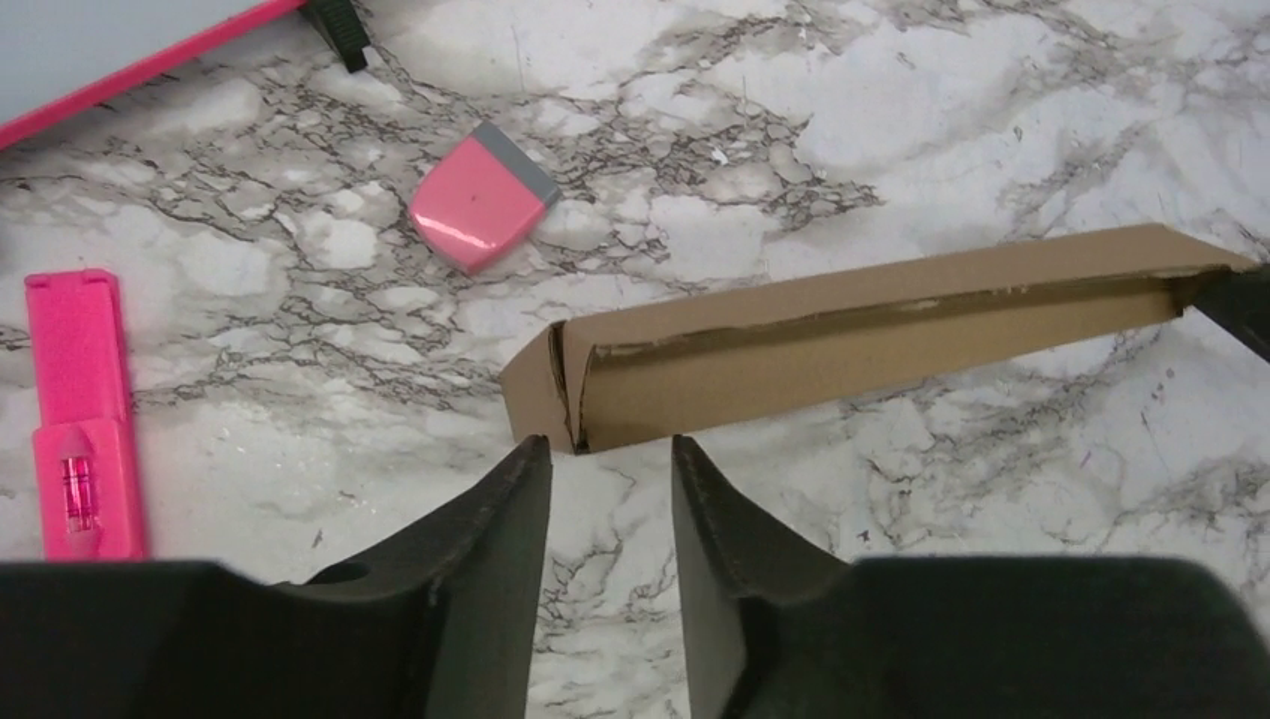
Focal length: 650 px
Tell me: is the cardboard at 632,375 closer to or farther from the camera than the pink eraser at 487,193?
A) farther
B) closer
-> B)
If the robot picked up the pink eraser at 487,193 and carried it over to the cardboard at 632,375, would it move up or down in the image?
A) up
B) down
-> B)
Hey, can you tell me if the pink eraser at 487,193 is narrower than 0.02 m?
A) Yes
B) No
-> B)
